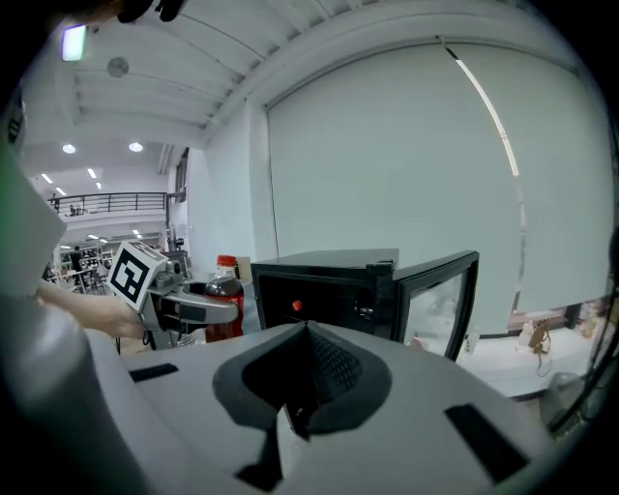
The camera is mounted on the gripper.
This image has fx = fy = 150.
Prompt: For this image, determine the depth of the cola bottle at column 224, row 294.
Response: 188 millimeters.

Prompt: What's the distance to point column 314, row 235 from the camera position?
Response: 1052 millimeters.

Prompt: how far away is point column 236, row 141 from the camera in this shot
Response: 1160 millimeters.

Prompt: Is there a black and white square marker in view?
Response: Yes, on the left.

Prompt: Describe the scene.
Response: A wide-angle view looks past a grey gripper towards a black box-like appliance with its door swung open and a small red item inside. To its left, a hand holds a second gripper near a bottle. Behind them are large pale blinds and a bright indoor space with a railed upper level.

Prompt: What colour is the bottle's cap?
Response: The bottle's cap is red.

